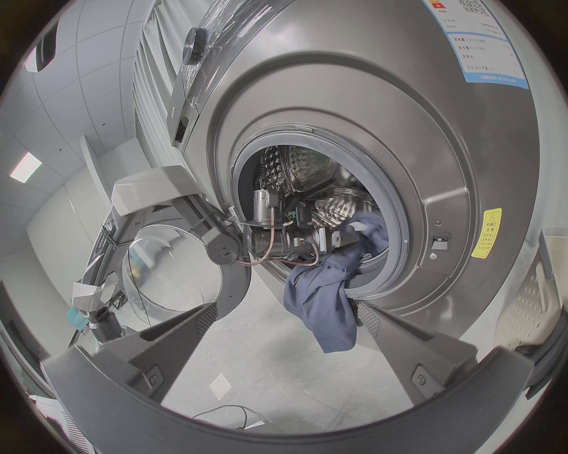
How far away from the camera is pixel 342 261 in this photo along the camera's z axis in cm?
28.8

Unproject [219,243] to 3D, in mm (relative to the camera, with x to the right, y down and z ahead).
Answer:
(-98, 27, 222)

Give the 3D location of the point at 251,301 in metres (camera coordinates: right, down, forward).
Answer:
(-0.179, 0.418, 0.785)

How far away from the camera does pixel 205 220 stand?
21.9 cm

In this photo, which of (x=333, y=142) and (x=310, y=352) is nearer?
(x=333, y=142)

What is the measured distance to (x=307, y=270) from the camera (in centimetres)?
33.9

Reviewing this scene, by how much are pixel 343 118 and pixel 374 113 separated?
29 mm

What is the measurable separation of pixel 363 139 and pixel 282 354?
678 millimetres

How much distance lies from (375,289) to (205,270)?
40.3 centimetres

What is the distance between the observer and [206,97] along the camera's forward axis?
0.173m

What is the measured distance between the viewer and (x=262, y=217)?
0.250 meters

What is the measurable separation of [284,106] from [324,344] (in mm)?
454

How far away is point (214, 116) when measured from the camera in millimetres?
195

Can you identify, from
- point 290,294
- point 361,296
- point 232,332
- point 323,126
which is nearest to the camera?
point 323,126

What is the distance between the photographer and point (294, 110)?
13.6 cm

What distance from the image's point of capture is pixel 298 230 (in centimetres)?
28.5

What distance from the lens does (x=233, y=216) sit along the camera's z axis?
37.3 centimetres

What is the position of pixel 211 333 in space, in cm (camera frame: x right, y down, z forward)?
(-39.1, 58.2, 67.7)

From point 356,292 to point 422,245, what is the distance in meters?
0.153

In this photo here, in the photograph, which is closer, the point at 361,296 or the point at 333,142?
the point at 333,142

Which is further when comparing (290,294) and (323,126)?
(290,294)

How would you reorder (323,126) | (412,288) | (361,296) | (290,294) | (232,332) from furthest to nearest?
(232,332), (290,294), (361,296), (412,288), (323,126)

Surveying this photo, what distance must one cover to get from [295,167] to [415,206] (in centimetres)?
47.9
